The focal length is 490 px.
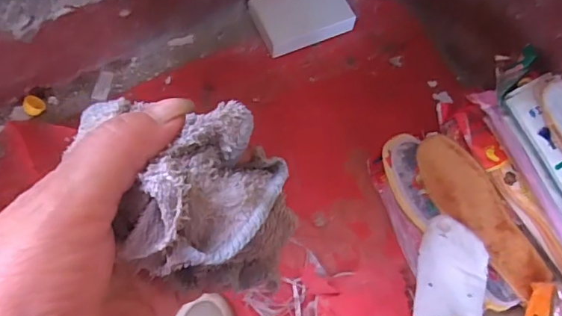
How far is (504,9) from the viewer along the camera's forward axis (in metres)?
0.693

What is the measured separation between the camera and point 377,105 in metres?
0.803

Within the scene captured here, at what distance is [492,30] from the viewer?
73.7 centimetres

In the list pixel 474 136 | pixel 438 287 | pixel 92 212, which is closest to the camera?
pixel 92 212

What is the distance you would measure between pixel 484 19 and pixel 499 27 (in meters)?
0.031

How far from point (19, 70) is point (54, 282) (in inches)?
25.75

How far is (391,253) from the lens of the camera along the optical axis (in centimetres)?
68.6

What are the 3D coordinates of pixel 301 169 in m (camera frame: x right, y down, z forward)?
(0.032, 0.017, 0.762)

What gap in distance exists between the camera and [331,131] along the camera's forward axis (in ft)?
2.557

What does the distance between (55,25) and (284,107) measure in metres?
0.354

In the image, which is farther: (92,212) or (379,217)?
(379,217)

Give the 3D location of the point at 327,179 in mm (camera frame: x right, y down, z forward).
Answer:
(71, 33, 744)

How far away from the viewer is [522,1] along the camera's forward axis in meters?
0.655

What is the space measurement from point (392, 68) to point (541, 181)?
1.036 ft

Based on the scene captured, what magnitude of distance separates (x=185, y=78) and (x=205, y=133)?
649 mm

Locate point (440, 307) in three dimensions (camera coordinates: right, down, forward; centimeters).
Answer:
(18.7, 17.5, 58.3)

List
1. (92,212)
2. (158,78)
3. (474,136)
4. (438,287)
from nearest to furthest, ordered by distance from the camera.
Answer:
(92,212)
(438,287)
(474,136)
(158,78)

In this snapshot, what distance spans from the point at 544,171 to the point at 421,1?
1.246 ft

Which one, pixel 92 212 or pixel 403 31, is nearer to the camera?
pixel 92 212

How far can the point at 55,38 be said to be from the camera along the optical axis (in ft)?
2.234

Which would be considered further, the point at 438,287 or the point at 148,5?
the point at 148,5

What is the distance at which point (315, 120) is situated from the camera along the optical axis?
0.789 m

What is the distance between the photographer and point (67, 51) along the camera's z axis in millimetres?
718
